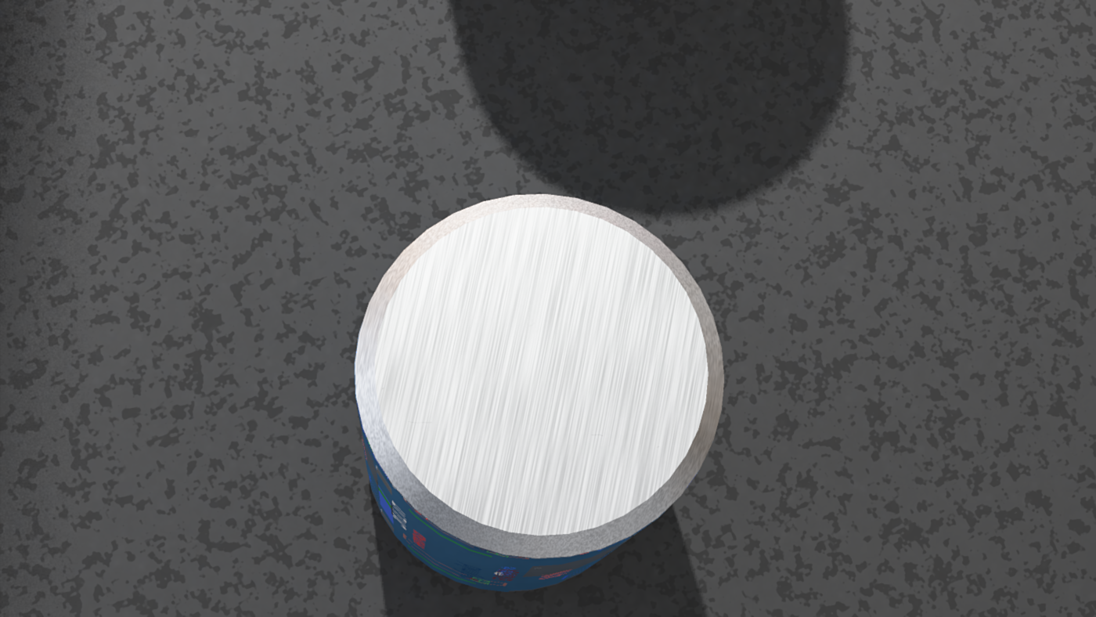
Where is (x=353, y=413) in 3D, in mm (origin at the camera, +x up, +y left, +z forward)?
(-27, 51, 437)

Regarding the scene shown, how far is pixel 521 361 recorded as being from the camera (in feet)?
1.088

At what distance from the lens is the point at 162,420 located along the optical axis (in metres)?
0.433

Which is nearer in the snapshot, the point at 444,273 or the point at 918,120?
the point at 444,273

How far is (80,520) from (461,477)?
144 mm

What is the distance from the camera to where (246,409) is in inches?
17.13

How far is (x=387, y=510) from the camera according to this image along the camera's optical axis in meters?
0.392

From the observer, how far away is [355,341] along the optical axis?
1.449 ft

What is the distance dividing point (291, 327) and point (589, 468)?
0.454 ft

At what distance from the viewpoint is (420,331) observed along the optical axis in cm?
33.1

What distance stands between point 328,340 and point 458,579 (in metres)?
0.073

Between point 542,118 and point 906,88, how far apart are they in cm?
10.3

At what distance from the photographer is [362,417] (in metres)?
0.330

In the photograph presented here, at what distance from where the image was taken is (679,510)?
1.439 ft

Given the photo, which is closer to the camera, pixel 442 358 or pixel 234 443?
pixel 442 358

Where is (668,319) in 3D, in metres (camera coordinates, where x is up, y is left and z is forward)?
(-0.002, -0.024, 0.336)

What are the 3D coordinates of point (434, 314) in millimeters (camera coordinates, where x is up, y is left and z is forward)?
(-1, 23, 332)

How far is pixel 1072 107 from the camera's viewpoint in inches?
18.66

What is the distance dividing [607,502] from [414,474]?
0.124 ft

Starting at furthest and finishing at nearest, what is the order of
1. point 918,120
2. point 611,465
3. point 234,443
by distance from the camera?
1. point 918,120
2. point 234,443
3. point 611,465

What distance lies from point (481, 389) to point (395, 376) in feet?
0.055

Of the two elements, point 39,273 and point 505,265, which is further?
point 39,273

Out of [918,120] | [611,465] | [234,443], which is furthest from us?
[918,120]
